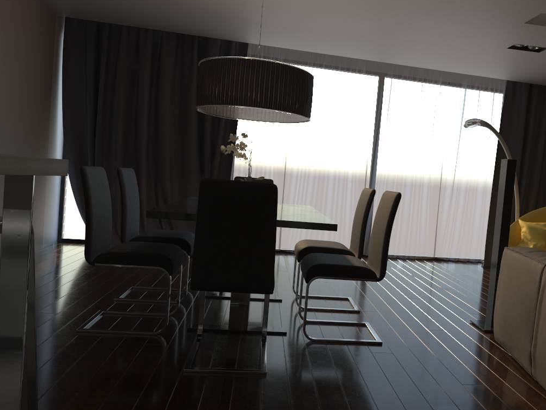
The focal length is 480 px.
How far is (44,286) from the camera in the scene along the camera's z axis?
12.8 feet

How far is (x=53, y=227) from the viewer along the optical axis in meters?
5.79

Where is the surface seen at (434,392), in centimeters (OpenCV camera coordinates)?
(80, 93, 229)

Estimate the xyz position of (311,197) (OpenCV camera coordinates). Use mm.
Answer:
(511, -92, 6193)

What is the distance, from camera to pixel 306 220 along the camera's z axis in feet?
8.99

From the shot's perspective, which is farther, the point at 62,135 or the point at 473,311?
the point at 62,135

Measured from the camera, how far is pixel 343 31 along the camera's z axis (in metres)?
4.70

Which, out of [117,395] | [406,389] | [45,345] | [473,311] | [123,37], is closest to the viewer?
[117,395]

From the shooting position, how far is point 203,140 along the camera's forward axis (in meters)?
5.86

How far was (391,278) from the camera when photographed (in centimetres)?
507

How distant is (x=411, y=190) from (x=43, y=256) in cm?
441

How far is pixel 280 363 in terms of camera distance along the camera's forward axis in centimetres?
259

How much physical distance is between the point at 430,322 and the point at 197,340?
5.73 ft

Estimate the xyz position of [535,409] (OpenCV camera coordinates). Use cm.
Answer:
(124, 97, 215)

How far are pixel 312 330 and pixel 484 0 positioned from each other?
2818 millimetres

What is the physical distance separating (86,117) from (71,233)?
1.41 meters

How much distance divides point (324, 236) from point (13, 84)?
3.79m

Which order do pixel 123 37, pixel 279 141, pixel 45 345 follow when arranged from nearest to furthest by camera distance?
1. pixel 45 345
2. pixel 123 37
3. pixel 279 141

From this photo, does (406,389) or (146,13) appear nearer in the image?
(406,389)

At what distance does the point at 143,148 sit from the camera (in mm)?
5653

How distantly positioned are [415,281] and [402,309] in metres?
1.22

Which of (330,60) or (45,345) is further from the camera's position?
(330,60)

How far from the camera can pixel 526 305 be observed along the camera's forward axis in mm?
2544
